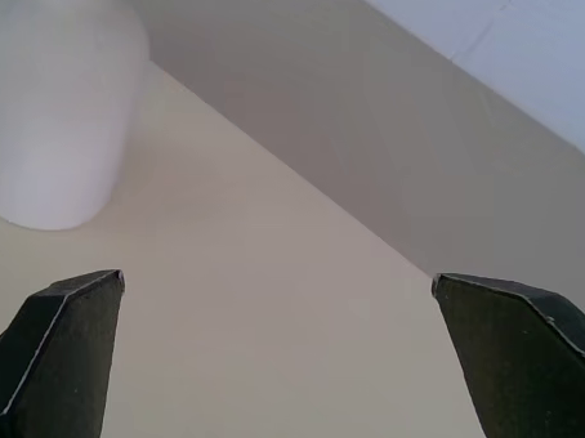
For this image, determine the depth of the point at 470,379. ~93 mm.
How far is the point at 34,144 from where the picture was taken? ~221 mm.
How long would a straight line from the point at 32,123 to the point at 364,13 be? ~548 mm.
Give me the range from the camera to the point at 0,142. ~222 mm.
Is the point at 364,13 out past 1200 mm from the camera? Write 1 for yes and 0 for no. 0
